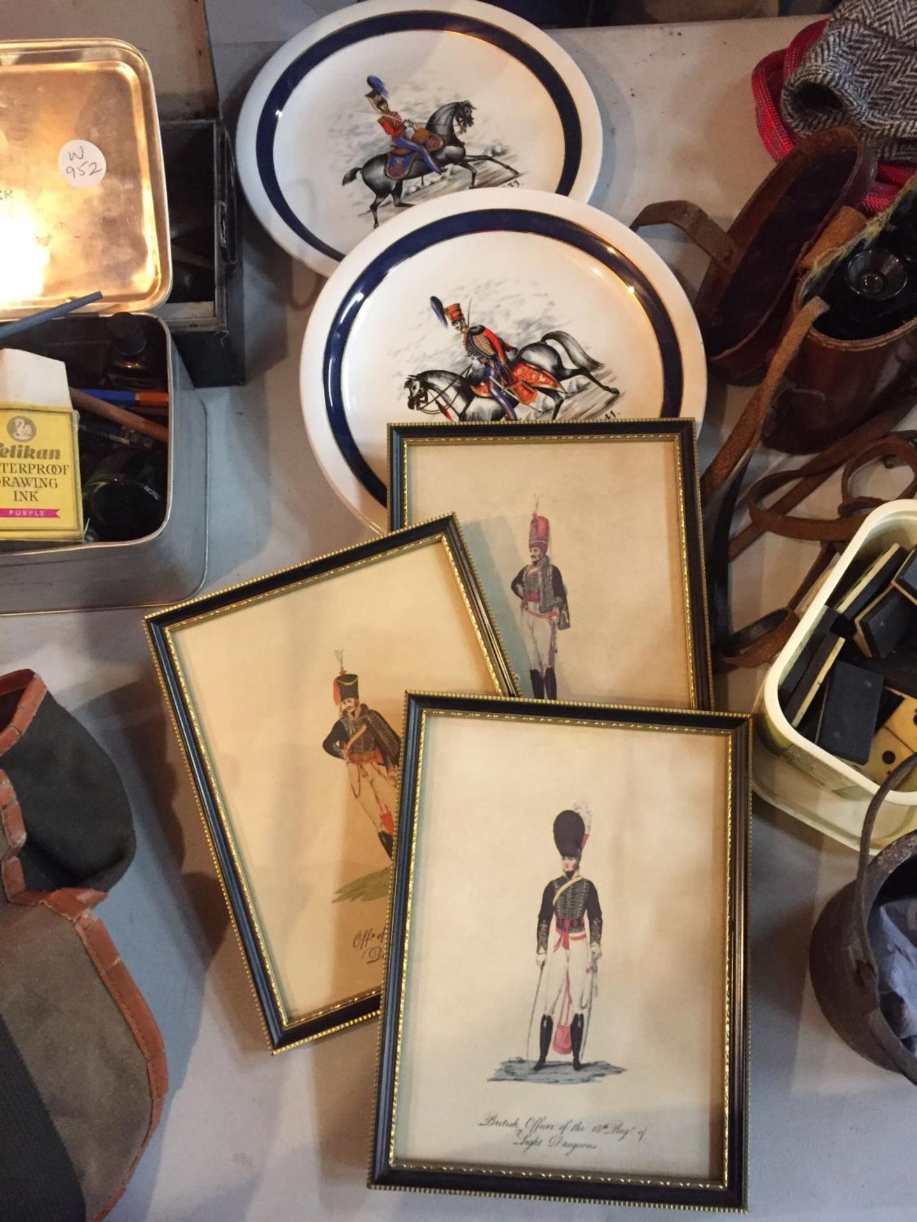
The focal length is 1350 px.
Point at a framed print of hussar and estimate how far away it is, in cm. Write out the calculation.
Position in the image: (319, 749)
Edges: (272, 1046), (352, 548)
Size in pixels = √((352 − 272)² + (1046 − 548)²) = 504 px
Actual size ≈ 28.2 cm
Depth = focal length × actual size ÷ size in pixels = 1350 × 28.2 ÷ 504 = 75.5 cm
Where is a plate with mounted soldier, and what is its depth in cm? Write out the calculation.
Position in the image: (490, 330)
Edges: (300, 370), (681, 290)
Size in pixels = √((681 − 300)² + (370 − 290)²) = 389 px
Actual size ≈ 24.4 cm
Depth = focal length × actual size ÷ size in pixels = 1350 × 24.4 ÷ 389 = 84.7 cm
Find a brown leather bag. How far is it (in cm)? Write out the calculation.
Position in the image: (768, 244)
Edges: (704, 347), (849, 130)
Size in pixels = √((849 − 704)² + (347 − 130)²) = 261 px
Actual size ≈ 16.3 cm
Depth = focal length × actual size ÷ size in pixels = 1350 × 16.3 ÷ 261 = 84.3 cm
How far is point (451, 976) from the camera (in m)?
0.710
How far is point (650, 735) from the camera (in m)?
0.727
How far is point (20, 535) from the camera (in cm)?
72.4
